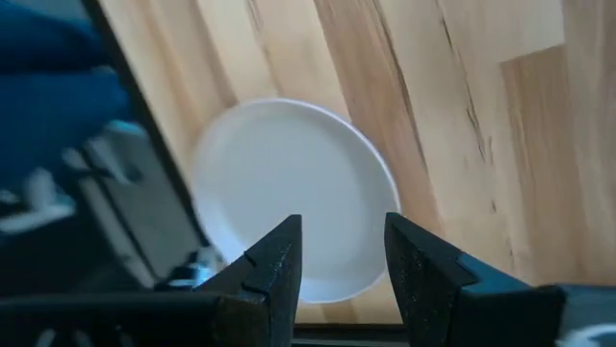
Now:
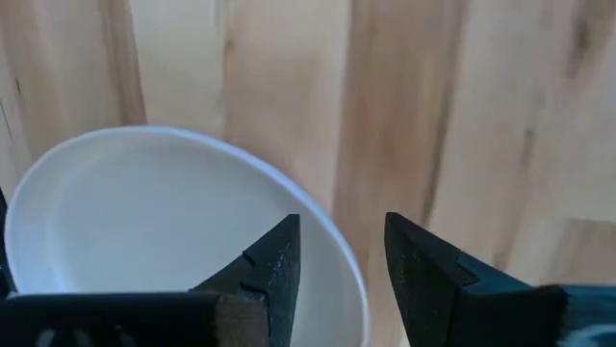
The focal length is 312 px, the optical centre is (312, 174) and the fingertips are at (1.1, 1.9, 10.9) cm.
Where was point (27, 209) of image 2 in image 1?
[206, 178]
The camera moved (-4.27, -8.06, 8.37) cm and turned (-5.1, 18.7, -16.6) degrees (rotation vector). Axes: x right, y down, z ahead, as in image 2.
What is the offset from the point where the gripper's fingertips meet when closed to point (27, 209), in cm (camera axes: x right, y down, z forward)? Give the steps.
Match in image 1: (206, 178)
Lens distortion: small
With the camera's turn undone = (206, 178) rotated by (5.1, -18.7, 16.6) degrees = (82, 95)
Parallax in y = 95 - 209 = -114 px
Pixels from centre = 95 - 174 = -79 px
Depth = (focal length * move down - pixels from centre * move ahead) / parallax = (312 * (-8.06) - (-79) * 8.37) / (-114) = (-2514.72 - (-661.23)) / (-114) = -1853.49 / (-114) = 16.3 cm
Right of the camera ~ -15.1 cm
Down from the camera ~ 1.8 cm
From the fingertips = (right, down, depth) - fingertips = (-15.1, 1.8, 16.3) - (1.1, 1.9, 10.9) = (-16.2, -0.1, 5.4) cm
Between the fingers? no
